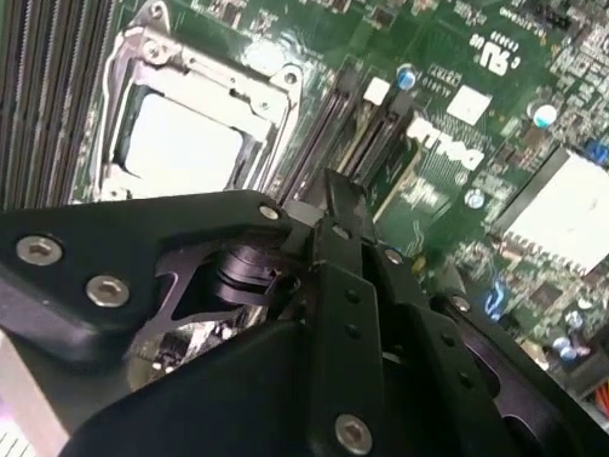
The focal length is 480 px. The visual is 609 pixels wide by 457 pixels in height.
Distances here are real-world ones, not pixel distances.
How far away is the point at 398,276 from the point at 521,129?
0.342 ft

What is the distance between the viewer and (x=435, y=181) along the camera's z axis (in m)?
0.20

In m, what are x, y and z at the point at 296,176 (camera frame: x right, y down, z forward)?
(-0.004, -0.022, 0.207)

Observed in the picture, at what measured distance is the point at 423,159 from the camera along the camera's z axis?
7.85 inches

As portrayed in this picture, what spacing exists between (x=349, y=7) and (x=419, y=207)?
0.289 ft

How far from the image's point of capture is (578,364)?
0.24 meters

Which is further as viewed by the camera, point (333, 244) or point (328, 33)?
point (328, 33)

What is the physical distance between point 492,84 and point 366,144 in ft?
0.17

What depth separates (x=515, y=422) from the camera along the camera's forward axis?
10.1cm

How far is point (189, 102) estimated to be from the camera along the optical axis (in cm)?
18.9

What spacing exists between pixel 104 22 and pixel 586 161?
0.632 feet

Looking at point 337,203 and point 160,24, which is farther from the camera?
point 160,24

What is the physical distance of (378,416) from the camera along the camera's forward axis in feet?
0.22

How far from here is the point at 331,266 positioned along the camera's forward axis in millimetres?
102

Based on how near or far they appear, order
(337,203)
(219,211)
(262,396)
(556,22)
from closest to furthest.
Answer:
(262,396) < (219,211) < (337,203) < (556,22)

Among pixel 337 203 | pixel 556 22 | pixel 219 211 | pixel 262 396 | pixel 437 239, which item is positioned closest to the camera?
pixel 262 396

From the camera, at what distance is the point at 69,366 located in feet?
0.22

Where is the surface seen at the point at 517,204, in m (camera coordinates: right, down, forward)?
(0.090, -0.010, 0.201)

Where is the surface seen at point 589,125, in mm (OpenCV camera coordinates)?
(111, -40, 185)

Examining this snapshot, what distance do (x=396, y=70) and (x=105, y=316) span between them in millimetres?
148

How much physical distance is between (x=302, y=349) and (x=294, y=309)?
0.066 feet

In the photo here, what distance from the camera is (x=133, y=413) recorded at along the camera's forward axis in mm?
60

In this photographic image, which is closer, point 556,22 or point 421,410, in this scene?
point 421,410
